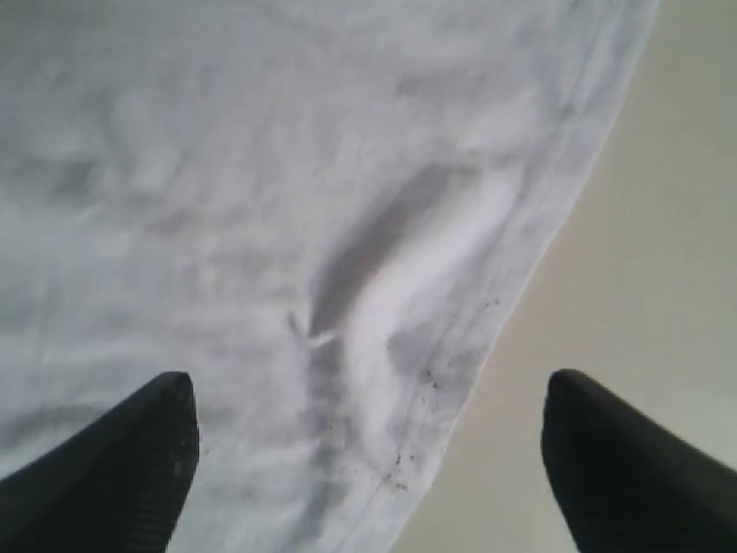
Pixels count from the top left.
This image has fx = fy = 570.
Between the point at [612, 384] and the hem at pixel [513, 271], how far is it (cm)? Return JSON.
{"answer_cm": 7}
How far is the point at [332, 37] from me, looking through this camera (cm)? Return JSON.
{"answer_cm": 22}
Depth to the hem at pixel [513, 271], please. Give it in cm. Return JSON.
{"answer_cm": 23}
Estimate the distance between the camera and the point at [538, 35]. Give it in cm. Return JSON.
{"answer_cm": 23}
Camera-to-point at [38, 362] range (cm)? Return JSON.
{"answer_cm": 22}
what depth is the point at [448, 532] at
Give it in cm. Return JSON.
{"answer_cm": 24}
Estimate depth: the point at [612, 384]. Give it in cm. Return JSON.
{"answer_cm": 24}
